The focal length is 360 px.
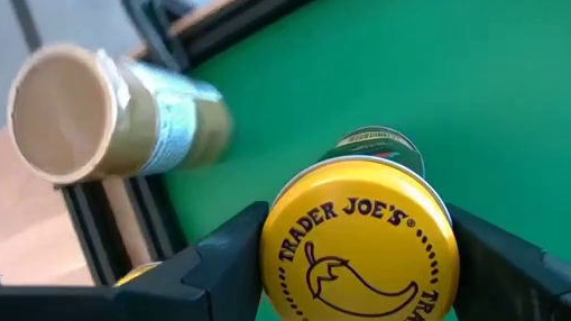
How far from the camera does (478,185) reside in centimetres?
21.2

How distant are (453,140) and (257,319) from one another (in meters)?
0.180

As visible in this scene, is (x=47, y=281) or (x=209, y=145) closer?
(x=209, y=145)

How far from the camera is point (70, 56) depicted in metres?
0.160

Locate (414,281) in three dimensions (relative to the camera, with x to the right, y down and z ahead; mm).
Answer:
(28, 27, 78)

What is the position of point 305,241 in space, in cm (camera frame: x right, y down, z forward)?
(0.5, 1.8, 8.1)

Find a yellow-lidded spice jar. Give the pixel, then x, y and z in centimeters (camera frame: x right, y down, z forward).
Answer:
[359,262], at (1.6, 2.3, 8.0)

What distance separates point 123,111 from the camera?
161mm

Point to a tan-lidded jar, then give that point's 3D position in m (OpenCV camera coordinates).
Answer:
(62,110), at (-0.095, -0.021, 0.161)

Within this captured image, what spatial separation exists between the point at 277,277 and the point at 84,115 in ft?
0.394

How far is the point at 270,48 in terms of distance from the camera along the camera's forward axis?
0.249 meters

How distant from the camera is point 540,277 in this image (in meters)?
0.059

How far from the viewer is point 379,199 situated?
76 millimetres

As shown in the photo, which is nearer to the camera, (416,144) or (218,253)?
(218,253)

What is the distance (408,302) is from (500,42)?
19.0 cm

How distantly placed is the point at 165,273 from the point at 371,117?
188 mm

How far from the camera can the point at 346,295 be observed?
0.082 m

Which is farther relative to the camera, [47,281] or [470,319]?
[47,281]

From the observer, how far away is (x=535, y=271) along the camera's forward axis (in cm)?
6.2
